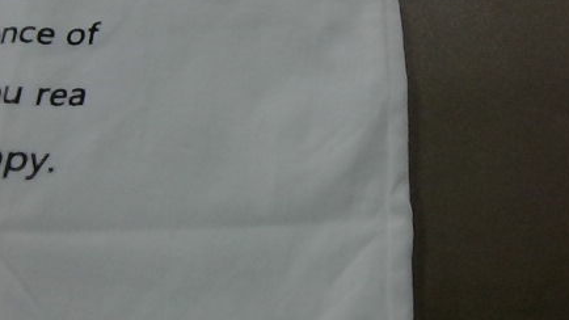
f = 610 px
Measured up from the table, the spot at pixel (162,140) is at 0.0 cm.
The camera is 18.3 cm above the table.
